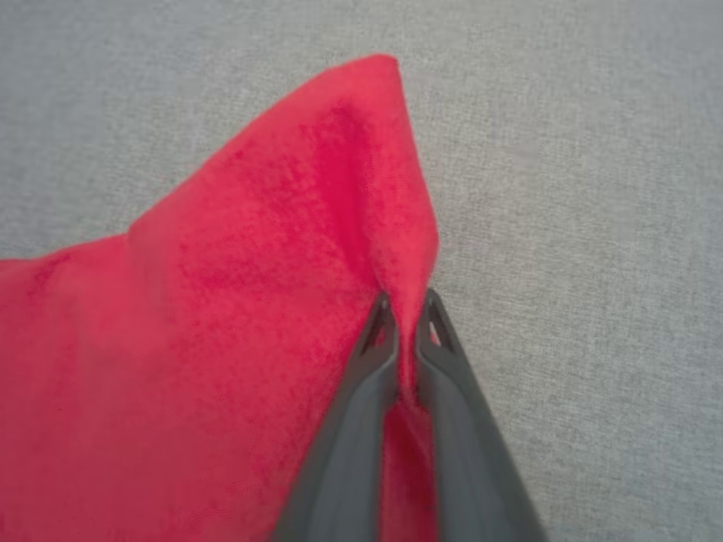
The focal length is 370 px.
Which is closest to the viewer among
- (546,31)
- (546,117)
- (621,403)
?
(621,403)

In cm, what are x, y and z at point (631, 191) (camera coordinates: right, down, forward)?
(13.0, -3.8, 16.7)

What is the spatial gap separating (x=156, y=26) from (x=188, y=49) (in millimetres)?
30

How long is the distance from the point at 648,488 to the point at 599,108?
0.585ft

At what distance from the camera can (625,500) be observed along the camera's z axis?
134 mm

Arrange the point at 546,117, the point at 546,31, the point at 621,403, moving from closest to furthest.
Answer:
the point at 621,403
the point at 546,117
the point at 546,31

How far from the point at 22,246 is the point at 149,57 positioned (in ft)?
0.38

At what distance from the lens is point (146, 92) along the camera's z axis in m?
0.20

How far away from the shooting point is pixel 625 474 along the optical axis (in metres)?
0.14

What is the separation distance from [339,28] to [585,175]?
0.15m

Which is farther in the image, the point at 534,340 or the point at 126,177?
the point at 126,177

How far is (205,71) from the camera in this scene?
203 mm

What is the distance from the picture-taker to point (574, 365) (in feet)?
0.48

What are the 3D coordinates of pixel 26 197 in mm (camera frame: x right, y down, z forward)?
(-162, -36, 187)

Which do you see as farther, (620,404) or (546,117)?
(546,117)

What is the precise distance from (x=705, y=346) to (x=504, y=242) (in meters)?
0.10

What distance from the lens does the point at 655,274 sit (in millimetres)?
155

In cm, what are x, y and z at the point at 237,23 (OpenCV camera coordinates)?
(-7.0, -14.0, 21.3)

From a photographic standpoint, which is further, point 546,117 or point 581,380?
point 546,117

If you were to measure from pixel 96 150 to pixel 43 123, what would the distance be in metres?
0.04

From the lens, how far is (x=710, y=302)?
150 mm

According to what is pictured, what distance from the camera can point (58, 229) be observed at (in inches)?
7.07

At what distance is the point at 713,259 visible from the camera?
0.15m
